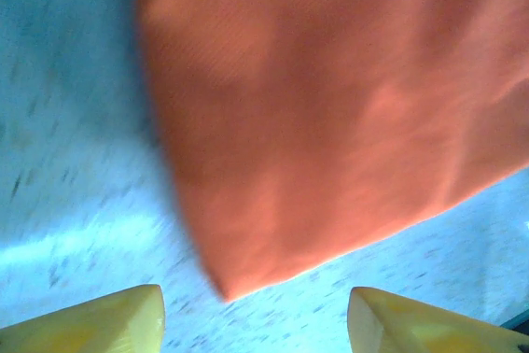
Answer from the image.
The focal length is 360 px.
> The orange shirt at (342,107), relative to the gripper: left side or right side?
That's right.
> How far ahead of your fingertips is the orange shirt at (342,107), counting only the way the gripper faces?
Still 5.9 cm.
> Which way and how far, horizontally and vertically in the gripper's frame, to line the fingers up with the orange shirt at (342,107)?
Move the gripper 3.1 cm right and 3.4 cm up.
